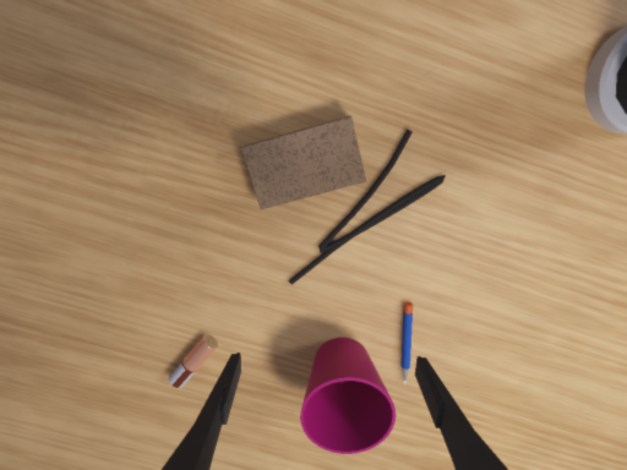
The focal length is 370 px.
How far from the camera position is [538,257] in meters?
0.36

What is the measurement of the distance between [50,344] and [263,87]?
35.1 cm

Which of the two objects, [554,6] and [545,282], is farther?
[545,282]

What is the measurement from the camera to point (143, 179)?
0.34 m

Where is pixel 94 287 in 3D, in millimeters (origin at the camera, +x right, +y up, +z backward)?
(-222, -53, -373)

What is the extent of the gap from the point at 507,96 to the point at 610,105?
0.08m

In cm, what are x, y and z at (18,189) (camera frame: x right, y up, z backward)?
(-27.4, 4.3, -34.2)

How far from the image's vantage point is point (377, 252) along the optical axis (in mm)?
361

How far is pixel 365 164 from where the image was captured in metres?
0.33

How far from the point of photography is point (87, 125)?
1.065ft

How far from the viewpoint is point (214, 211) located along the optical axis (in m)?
0.35

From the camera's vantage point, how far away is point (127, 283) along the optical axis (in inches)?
14.63

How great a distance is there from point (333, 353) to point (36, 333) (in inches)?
12.44

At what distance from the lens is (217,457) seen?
442 millimetres

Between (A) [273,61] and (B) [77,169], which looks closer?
(A) [273,61]

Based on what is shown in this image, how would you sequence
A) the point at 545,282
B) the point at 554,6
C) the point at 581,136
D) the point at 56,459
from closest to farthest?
the point at 554,6 < the point at 581,136 < the point at 545,282 < the point at 56,459

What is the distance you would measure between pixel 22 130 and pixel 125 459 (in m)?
0.38
